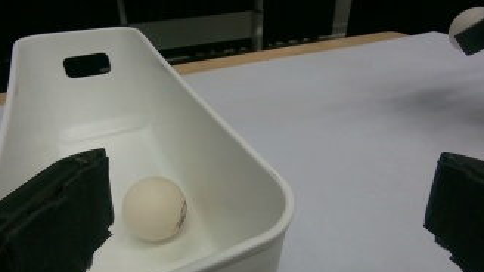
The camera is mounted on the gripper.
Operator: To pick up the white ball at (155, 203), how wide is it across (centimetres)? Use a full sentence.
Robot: The breadth of the white ball at (155, 203) is about 3.8 cm.
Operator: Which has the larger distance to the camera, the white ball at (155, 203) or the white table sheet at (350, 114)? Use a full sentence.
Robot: Looking at the white ball at (155, 203) and the white table sheet at (350, 114), the one further back is the white table sheet.
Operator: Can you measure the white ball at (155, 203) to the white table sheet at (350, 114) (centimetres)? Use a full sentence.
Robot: The actual distance between the white ball at (155, 203) and the white table sheet at (350, 114) is close to 25.4 cm.
